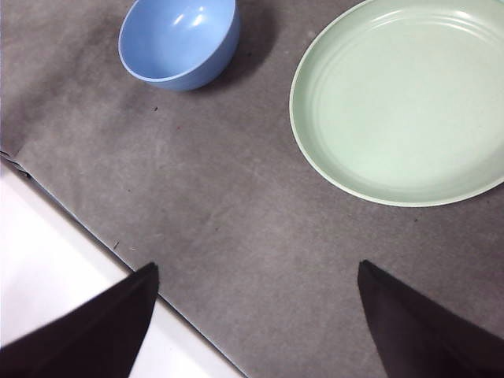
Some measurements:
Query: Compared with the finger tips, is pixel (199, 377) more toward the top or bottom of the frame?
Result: bottom
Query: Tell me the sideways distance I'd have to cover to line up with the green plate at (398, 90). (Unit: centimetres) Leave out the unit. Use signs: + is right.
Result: +12
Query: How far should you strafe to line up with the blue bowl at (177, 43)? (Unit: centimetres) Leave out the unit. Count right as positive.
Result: -9
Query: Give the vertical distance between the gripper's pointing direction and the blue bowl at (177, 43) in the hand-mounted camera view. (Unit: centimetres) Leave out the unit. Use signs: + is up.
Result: +8
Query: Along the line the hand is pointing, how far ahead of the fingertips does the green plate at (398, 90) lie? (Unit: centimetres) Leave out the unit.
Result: 22
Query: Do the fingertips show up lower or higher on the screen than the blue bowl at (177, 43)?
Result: lower
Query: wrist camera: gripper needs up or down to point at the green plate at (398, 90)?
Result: up
